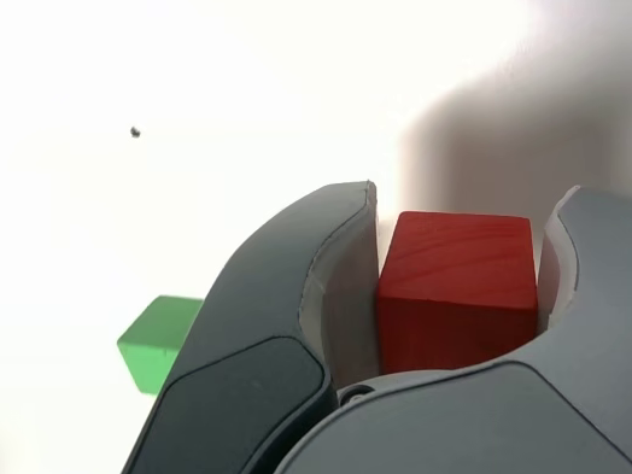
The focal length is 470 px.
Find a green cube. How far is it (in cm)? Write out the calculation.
Position in the image: (163, 341)
Opposite edges: (133, 377), (172, 297)
Size in pixels = sqrt((172 - 133)^2 + (377 - 297)^2) = 89 px
Real size: about 4.7 cm
Distance = focal length * real size / size in pixels = 470 * 4.7 / 89 = 24.8 cm
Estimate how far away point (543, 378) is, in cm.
6.0
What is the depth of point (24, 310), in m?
0.31
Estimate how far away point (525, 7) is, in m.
0.16
